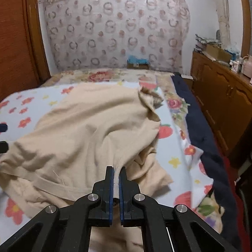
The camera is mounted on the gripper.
Depth to the point at (181, 175), please.
(A) 28 cm
(B) 17 cm
(B) 17 cm
How do the point at (201, 114) and the point at (81, 119) compare, which is closer to the camera?
(A) the point at (201, 114)
(B) the point at (81, 119)
(B) the point at (81, 119)
Compared with the point at (53, 34), is the garment @ (83, 129) farther from the camera?
(A) Yes
(B) No
(B) No
Camera-to-point at (165, 46) range?
(A) 171 cm
(B) 298 cm
(A) 171 cm
Would the point at (209, 197) be more than 20 cm from the camera in this shot?
(A) No
(B) Yes
(B) Yes
